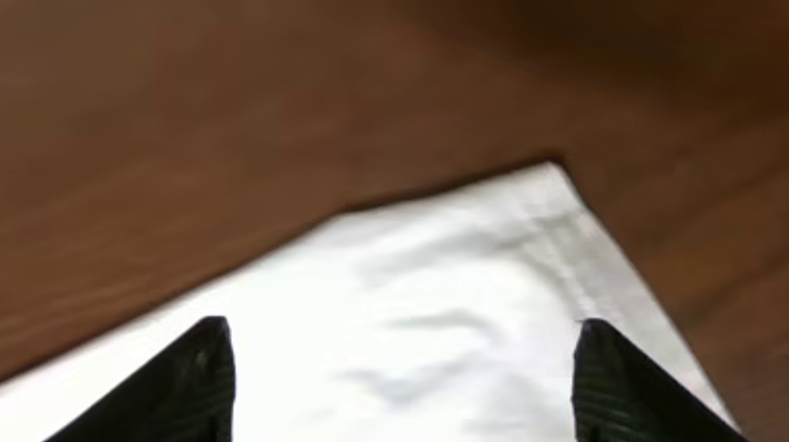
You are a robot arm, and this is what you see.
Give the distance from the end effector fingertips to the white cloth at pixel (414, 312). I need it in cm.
about 13.4 centimetres
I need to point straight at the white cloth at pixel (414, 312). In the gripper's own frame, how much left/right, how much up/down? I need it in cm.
0.2 centimetres to the right and 8.0 centimetres down
